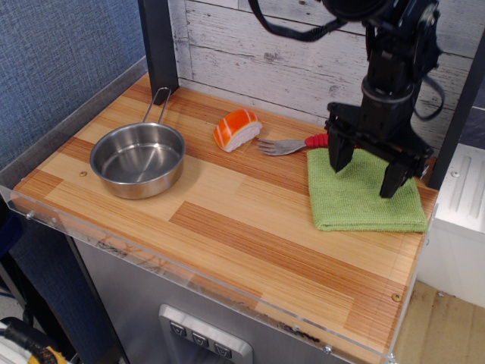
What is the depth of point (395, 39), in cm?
35.5
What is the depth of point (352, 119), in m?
0.414
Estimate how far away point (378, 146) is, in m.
0.415
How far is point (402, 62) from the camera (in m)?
0.337
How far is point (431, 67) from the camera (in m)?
0.362
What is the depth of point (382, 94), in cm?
36.5
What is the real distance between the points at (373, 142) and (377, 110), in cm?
4.5
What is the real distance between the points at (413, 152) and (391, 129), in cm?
2.7
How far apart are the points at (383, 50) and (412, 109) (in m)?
0.083
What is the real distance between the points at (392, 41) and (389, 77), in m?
0.028
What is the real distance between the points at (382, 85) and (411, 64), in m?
0.026
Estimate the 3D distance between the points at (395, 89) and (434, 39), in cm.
4.4
